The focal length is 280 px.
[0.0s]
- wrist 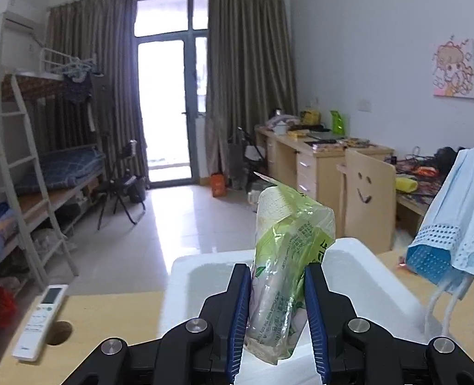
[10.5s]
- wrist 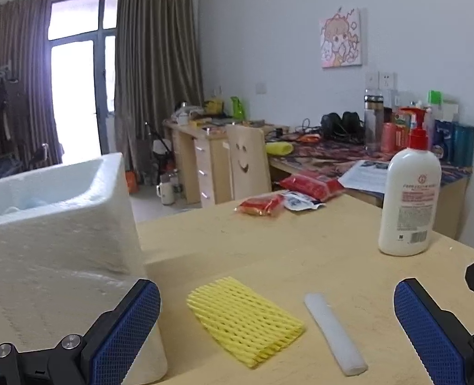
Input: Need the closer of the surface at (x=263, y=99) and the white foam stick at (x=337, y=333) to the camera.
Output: The white foam stick at (x=337, y=333).
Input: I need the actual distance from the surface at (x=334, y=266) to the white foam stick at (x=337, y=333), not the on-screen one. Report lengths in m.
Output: Approx. 0.12 meters.
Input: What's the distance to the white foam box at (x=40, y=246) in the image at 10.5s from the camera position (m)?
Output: Approx. 0.13 meters.
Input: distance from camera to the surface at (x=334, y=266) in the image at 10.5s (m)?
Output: Approx. 0.33 meters.
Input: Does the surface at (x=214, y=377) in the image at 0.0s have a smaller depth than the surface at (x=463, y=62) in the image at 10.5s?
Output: Yes.
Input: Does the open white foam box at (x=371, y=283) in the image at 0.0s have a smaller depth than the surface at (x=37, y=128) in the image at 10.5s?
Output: Yes.
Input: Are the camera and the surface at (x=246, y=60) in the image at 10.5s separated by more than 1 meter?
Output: Yes.
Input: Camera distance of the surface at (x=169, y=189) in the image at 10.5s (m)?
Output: Approx. 2.67 meters.
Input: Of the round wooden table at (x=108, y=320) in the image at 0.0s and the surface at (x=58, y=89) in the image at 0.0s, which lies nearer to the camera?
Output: The round wooden table at (x=108, y=320) in the image at 0.0s.
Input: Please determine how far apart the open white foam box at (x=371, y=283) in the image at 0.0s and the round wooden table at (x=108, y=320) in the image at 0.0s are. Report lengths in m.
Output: Approx. 0.39 meters.
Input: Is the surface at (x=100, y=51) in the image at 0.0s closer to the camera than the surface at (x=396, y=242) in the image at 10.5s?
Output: No.
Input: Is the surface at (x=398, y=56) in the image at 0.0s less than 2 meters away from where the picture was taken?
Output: Yes.
